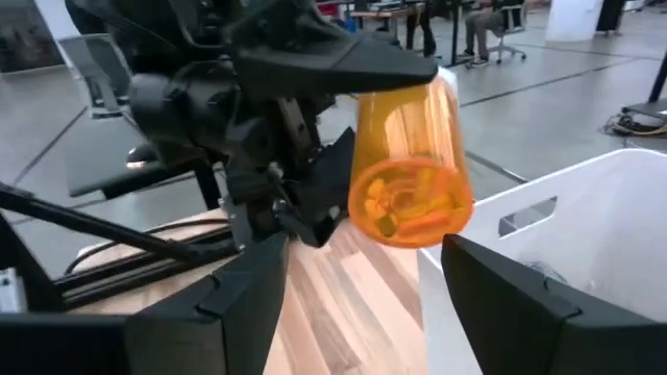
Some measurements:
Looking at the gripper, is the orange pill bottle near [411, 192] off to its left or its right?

Confirmed: right.

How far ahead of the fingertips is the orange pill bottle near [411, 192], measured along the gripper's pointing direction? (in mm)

Around 15 mm to go.

